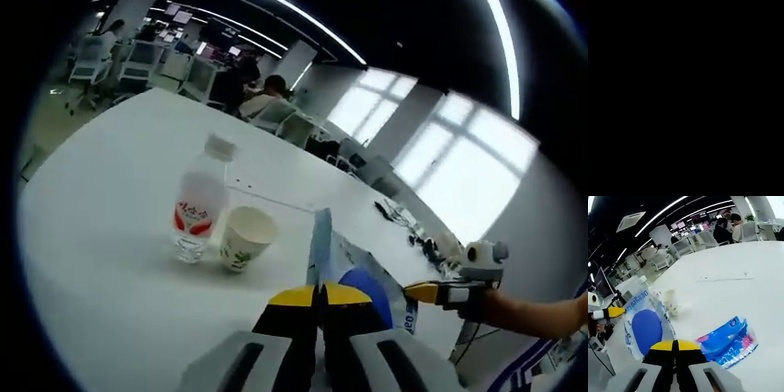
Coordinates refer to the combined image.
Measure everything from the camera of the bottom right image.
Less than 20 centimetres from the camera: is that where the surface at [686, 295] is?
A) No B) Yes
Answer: A
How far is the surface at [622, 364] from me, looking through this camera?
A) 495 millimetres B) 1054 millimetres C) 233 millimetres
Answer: C
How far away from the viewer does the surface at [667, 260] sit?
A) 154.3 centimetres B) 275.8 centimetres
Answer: B
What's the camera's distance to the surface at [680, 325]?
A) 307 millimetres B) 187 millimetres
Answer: A
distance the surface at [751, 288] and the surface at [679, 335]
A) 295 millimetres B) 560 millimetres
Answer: A
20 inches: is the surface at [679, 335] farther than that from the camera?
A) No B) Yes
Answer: A
